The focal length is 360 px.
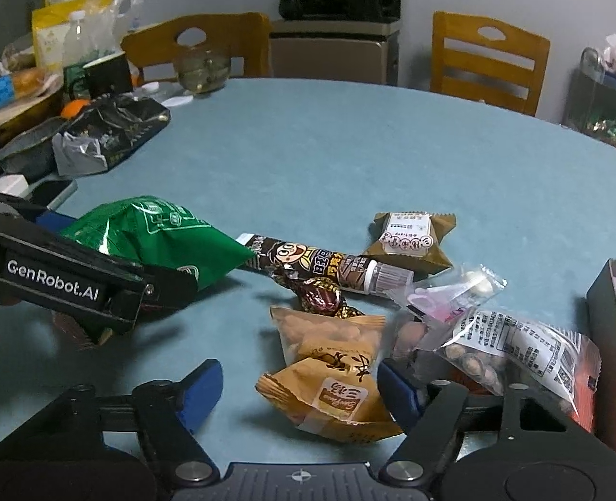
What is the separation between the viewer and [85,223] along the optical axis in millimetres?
191

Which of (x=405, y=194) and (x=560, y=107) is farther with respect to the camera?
(x=560, y=107)

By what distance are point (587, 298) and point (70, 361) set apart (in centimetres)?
38.2

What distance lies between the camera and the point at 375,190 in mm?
331

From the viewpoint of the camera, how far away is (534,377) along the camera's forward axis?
0.407ft

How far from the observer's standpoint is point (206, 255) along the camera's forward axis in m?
0.215

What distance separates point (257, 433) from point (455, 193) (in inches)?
10.63

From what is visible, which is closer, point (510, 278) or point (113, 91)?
point (510, 278)

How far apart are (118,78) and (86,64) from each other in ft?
0.256

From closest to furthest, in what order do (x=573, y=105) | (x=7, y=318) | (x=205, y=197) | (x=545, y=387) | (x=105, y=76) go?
(x=545, y=387) → (x=7, y=318) → (x=205, y=197) → (x=105, y=76) → (x=573, y=105)

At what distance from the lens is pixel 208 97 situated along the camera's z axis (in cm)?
60.7

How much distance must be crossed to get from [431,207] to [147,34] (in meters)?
0.845

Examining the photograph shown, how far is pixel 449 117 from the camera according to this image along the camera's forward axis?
468 mm

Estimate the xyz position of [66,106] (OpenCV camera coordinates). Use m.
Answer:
(-0.413, -0.260, 0.475)

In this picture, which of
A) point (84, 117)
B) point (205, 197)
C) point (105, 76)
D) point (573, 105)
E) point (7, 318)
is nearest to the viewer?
point (7, 318)

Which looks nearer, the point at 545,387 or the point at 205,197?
the point at 545,387

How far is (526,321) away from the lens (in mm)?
143

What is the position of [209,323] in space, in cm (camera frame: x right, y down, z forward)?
(-6.3, 4.6, 21.6)

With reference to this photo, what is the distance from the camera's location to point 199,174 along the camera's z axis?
387 millimetres

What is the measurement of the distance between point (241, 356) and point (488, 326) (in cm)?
13.5

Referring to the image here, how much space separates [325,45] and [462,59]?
0.493 metres

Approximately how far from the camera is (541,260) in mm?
244

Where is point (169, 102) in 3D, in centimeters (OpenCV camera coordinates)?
(-26.1, -28.8, 60.6)
